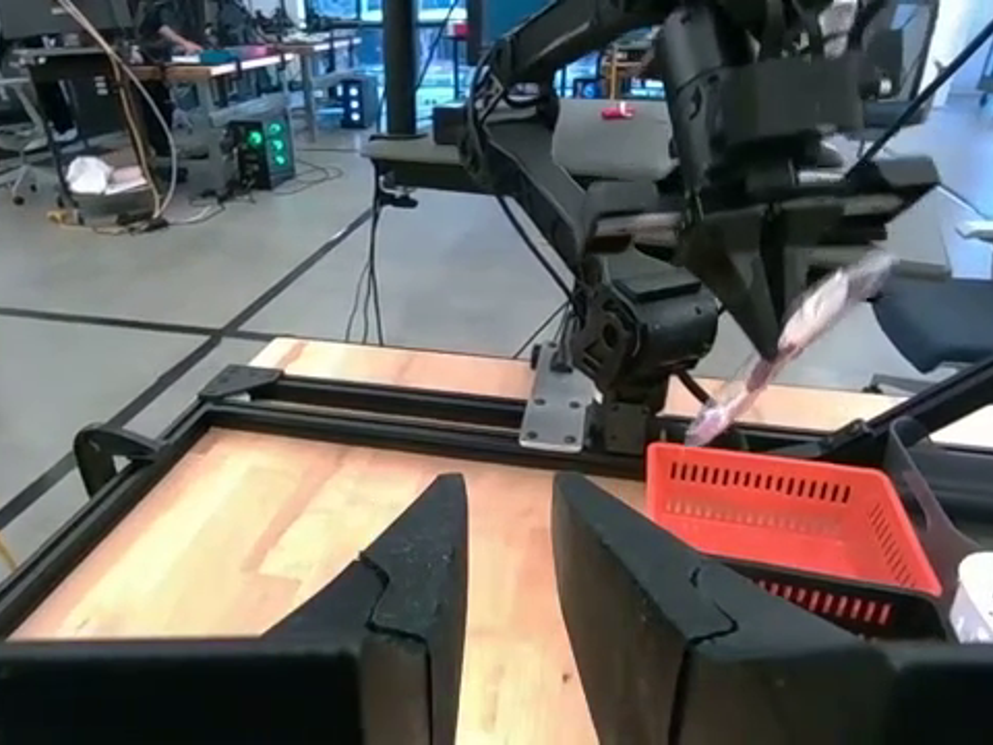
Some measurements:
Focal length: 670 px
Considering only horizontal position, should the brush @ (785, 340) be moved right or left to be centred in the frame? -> Left.
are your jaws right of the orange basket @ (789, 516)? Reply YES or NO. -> NO.
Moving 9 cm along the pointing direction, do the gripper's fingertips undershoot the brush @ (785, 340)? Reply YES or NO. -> YES.
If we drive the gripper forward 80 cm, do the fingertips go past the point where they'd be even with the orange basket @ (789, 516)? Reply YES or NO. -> YES.
